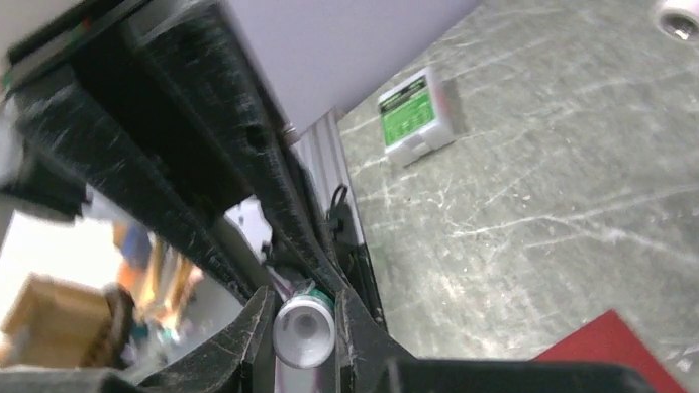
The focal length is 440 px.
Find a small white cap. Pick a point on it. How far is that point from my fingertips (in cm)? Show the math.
Where the fingertips would meet: at (312, 295), depth: about 14.9 cm
Small white cap: at (304, 327), depth: about 12.9 cm
Ahead = object depth - fingertip depth = 12.9 - 14.9 = -2.0 cm
Right of the fingertips: about -0.1 cm
Down from the fingertips: about 0.7 cm
Distance = sqrt(ahead^2 + right^2 + down^2) = sqrt((-2.0)^2 + (-0.1)^2 + 0.7^2) = 2.1 cm
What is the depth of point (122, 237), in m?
2.850
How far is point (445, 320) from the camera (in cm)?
49.2
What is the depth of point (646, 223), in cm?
38.9
